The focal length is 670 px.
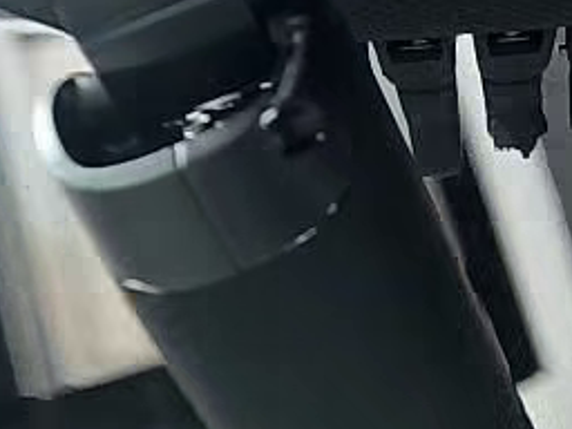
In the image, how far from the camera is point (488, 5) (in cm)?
7.2

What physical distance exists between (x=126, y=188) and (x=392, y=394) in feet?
0.124

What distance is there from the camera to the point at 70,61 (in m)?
0.589

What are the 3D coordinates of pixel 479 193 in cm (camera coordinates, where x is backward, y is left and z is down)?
(-74.7, -22.1, -2.5)

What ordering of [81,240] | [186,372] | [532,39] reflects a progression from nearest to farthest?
[186,372], [532,39], [81,240]

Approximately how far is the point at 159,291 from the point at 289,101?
0.94 inches

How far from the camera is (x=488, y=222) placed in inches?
29.10

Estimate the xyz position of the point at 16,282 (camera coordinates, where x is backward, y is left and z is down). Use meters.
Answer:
(-0.529, 0.186, 0.048)

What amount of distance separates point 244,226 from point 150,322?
17 mm

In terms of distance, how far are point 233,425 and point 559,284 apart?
2.497ft

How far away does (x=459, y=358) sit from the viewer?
0.269 feet

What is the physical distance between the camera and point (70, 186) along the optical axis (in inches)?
2.69

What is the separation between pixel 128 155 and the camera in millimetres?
70

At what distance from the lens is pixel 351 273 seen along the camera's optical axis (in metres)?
0.072

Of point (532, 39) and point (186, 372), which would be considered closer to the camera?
point (186, 372)

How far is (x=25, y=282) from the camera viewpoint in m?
0.531

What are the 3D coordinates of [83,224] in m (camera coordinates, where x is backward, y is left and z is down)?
(-0.071, 0.019, 0.001)

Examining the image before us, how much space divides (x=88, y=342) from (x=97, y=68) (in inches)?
19.59

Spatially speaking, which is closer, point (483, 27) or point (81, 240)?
point (483, 27)

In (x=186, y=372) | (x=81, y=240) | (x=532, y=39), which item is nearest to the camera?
(x=186, y=372)

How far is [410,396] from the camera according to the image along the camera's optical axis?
0.261ft
